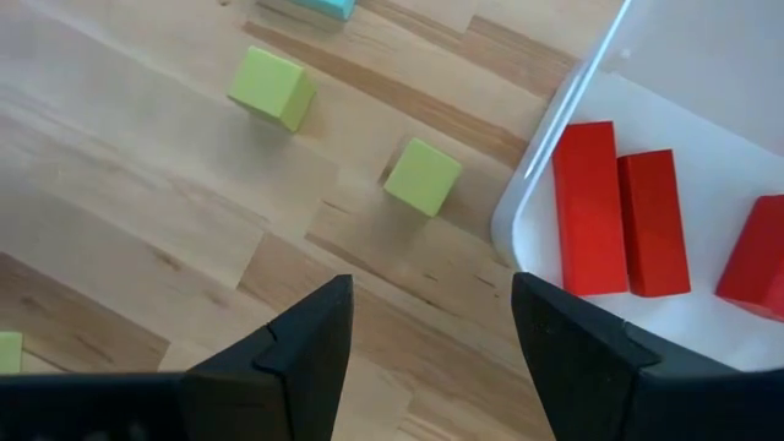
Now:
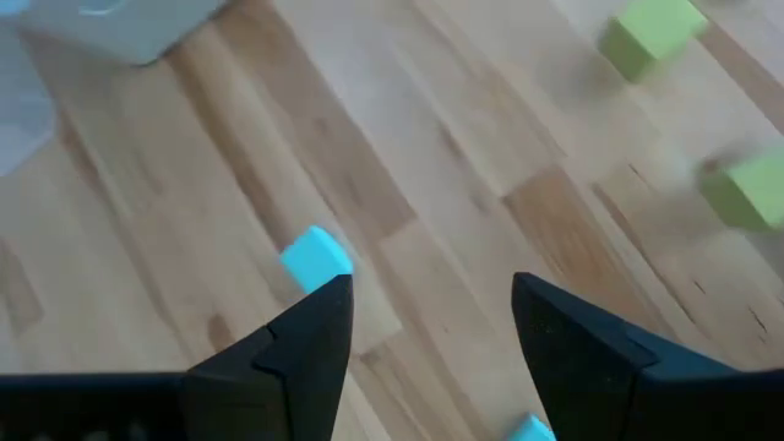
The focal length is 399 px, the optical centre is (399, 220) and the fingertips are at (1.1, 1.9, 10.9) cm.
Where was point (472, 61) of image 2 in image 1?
[149, 175]
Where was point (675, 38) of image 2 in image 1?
[285, 94]
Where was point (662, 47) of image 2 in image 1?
[277, 106]
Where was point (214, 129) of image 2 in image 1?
out of view
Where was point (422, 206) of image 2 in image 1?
[167, 329]
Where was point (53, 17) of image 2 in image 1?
out of view
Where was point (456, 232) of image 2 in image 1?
[206, 333]
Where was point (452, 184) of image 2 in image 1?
[185, 295]
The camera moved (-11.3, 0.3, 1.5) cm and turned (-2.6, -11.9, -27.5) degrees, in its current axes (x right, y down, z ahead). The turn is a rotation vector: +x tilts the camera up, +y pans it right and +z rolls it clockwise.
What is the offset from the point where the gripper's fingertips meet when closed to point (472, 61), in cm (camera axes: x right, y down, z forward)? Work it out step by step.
In image 1: (149, 175)
Lens distortion: small
With the camera's turn undone = (149, 175) rotated by (2.6, 11.9, 27.5) degrees = (295, 79)
Disparity in x = 295 - 472 = -177 px
Pixels from centre = 295 - 399 = -104 px
Depth = (focal length * move right - pixels from centre * move ahead) / disparity = (399 * (-11.3) - (-104) * 1.5) / (-177) = (-4508.7 - (-156)) / (-177) = -4352.7 / (-177) = 24.6 cm
Right of the camera = (x - centre x) * depth / focal length = (472 - 399) * 24.6 / 399 = 4.5 cm
Down from the camera = (y - centre y) * depth / focal length = (61 - 220) * 24.6 / 399 = -9.8 cm
Offset = (right, down, depth) - fingertips = (4.5, -9.8, 24.6) - (1.1, 1.9, 10.9) = (3.4, -11.7, 13.7) cm
Between the fingers? no
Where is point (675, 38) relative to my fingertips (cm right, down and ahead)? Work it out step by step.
In image 1: (285, 94)
Lens distortion: small
With the camera's turn undone = (285, 94) rotated by (2.6, 11.9, 27.5) degrees = (441, 58)
Disparity in x = 441 - 675 = -234 px
Pixels from centre = 441 - 399 = 42 px
Depth = (focal length * move right - pixels from centre * move ahead) / disparity = (399 * (-11.3) - 42 * 1.5) / (-234) = (-4508.7 - 63) / (-234) = -4571.7 / (-234) = 19.5 cm
Right of the camera ≈ 13.6 cm
Down from the camera ≈ -9.0 cm
Offset = (right, down, depth) - fingertips = (13.6, -9.0, 19.5) - (1.1, 1.9, 10.9) = (12.5, -10.9, 8.6) cm
Between the fingers? no
